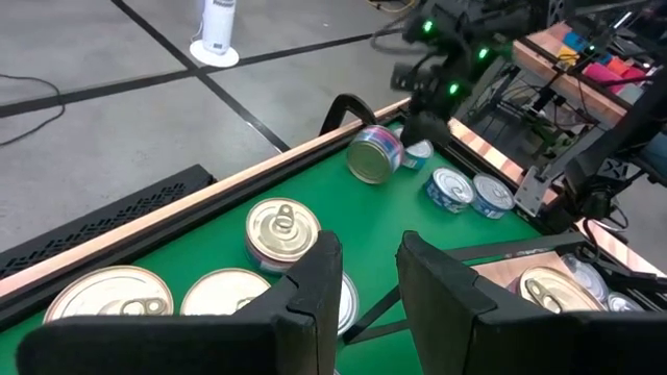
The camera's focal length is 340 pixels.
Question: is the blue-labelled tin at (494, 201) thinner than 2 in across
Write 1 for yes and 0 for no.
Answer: 0

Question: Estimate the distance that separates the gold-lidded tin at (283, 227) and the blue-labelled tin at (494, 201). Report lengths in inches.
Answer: 16.1

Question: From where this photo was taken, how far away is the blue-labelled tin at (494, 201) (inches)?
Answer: 23.9

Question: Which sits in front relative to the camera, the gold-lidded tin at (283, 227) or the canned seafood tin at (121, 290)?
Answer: canned seafood tin

